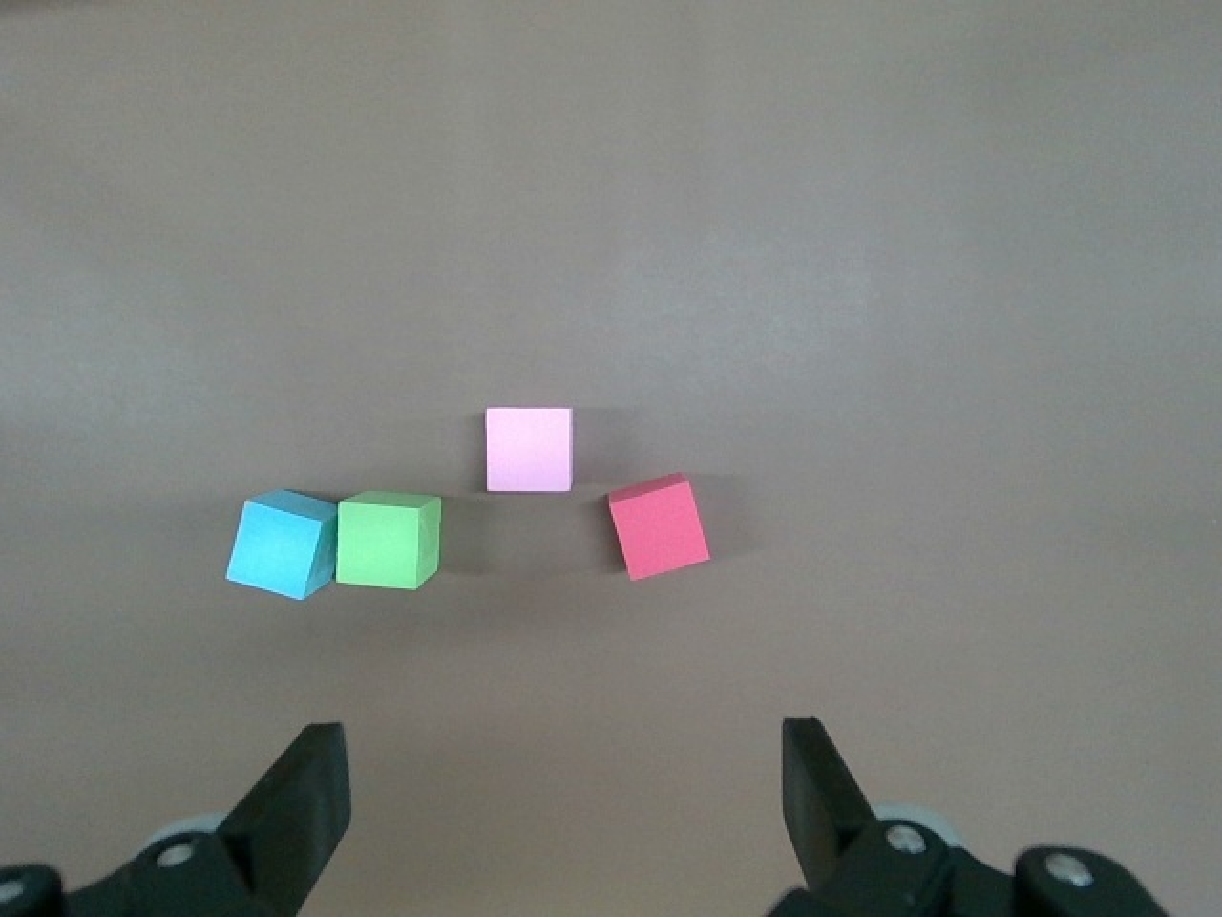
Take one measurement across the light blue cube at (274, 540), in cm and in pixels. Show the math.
Physical size ≈ 7.0 cm
Endpoints: (237, 531), (335, 555)
Size in the image = √((335 − 237)² + (555 − 531)²) = 101 px
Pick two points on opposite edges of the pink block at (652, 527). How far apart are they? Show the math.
Physical size ≈ 5.8 cm
Endpoints: (620, 537), (697, 515)
Size in the image = √((697 − 620)² + (537 − 515)²) = 80 px
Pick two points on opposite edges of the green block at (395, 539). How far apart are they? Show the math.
Physical size ≈ 7.2 cm
Endpoints: (339, 537), (438, 542)
Size in the image = √((438 − 339)² + (542 − 537)²) = 99 px
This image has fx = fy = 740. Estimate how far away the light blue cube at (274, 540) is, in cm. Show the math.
Distance from the camera = focal length × physical size ÷ size in the image = 740 × 7.0 ÷ 101 = 51.3 cm
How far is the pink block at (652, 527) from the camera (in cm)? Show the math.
Distance from the camera = focal length × physical size ÷ size in the image = 740 × 5.8 ÷ 80 = 53.6 cm
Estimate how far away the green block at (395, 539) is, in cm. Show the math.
Distance from the camera = focal length × physical size ÷ size in the image = 740 × 7.2 ÷ 99 = 53.8 cm
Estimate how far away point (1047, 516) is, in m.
0.591
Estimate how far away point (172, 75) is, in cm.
56.0
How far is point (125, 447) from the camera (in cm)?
58.6
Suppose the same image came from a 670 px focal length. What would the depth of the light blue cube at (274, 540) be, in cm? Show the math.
Distance from the camera = focal length × physical size ÷ size in the image = 670 × 7.0 ÷ 101 = 46.4 cm
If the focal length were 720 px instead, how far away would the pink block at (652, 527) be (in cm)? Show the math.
Distance from the camera = focal length × physical size ÷ size in the image = 720 × 5.8 ÷ 80 = 52.2 cm
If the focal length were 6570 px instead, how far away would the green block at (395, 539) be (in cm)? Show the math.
Distance from the camera = focal length × physical size ÷ size in the image = 6570 × 7.2 ÷ 99 = 477.8 cm
